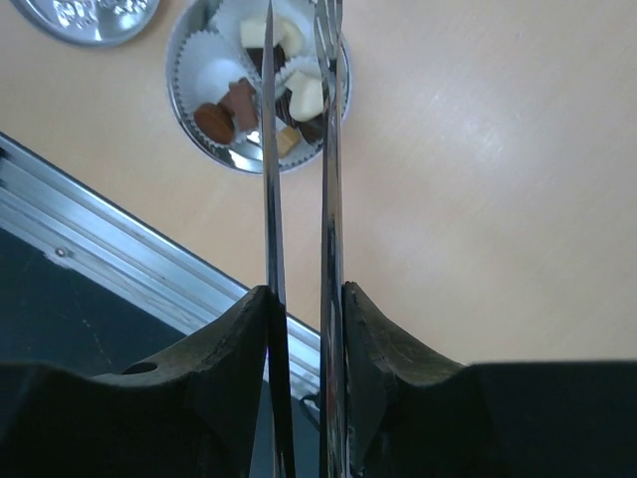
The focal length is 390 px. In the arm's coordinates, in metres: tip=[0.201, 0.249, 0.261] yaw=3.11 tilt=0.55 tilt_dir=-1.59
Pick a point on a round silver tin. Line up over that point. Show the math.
Round silver tin: pixel (244, 156)
Spot straight below the gripper: (316, 182)
Error right in the image ≈ -0.059 m
Error up in the image ≈ 0.029 m
Image right, in the arm's axes = (cos(yaw), sin(yaw)) = (cos(3.11), sin(3.11)) = (-1.000, 0.032)
Image up, in the arm's axes = (-sin(yaw), cos(yaw)) = (-0.032, -1.000)
Move = error right × image right + error up × image up = -0.059 × (-1.000, 0.032) + 0.029 × (-0.032, -1.000) = (0.058, -0.031) m
Goal = tip + move = (0.201, 0.249) + (0.058, -0.031) = (0.259, 0.218) m
Length of the move = √(0.058² + (-0.031)²) = 0.066 m
Already lined up (within 0.02 m)? 0.066 ≥ 0.02, so no
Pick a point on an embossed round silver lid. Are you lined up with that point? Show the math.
Embossed round silver lid: pixel (78, 22)
Spot straight below the gripper: (316, 182)
Error right in the image ≈ -0.194 m
Error up in the image ≈ 0.136 m
Image right, in the arm's axes = (cos(yaw), sin(yaw)) = (cos(3.11), sin(3.11)) = (-1.000, 0.032)
Image up, in the arm's axes = (-sin(yaw), cos(yaw)) = (-0.032, -1.000)
Move = error right × image right + error up × image up = -0.194 × (-1.000, 0.032) + 0.136 × (-0.032, -1.000) = (0.190, -0.142) m
Goal = tip + move = (0.201, 0.249) + (0.190, -0.142) = (0.391, 0.107) m
Length of the move = √(0.190² + (-0.142)²) = 0.237 m
Lined up (within 0.02 m)? 0.237 ≥ 0.02, so no
